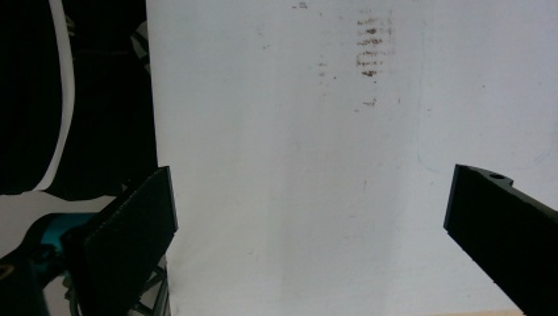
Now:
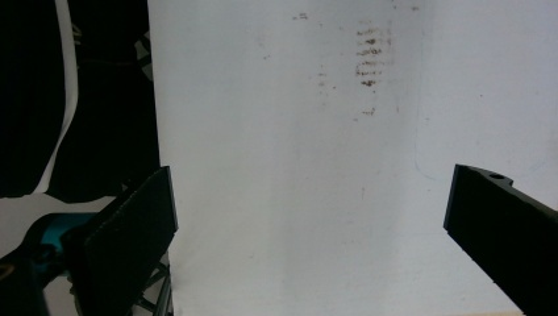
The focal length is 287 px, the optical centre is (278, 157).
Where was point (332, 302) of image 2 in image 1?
[334, 299]
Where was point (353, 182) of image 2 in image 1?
[355, 175]
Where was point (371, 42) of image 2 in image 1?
[372, 32]
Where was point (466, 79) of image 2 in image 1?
[468, 69]
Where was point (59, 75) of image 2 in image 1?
[54, 68]
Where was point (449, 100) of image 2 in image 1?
[451, 91]
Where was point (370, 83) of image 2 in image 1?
[371, 73]
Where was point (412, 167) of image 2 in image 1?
[415, 160]
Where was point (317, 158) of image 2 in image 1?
[318, 150]
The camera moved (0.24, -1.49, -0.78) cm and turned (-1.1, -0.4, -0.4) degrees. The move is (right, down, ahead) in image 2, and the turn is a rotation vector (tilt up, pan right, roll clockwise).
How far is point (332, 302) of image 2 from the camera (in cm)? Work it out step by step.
Same point in image 1: (334, 299)
Lens distortion: small
Without the rotation = (334, 299) rotated by (1.1, 0.4, 0.4) degrees = (335, 293)
Shift in y = 293 - 302 = -9 px, too small to triangulate
Depth ≈ 37.2 cm
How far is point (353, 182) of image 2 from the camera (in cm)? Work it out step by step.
Same point in image 1: (355, 175)
Lens distortion: small
Without the rotation = (355, 175) rotated by (1.1, 0.4, 0.4) degrees = (357, 170)
Shift in y = 170 - 182 = -12 px
Pixels from centre = 170 - 157 = 13 px
Depth = (focal length · move down - pixels from centre · move ahead) / shift = (287 · (-1.49) - 13 · (-0.78)) / (-12) = (-427.63 - (-10.14)) / (-12) = -417.49 / (-12) = 34.8 cm
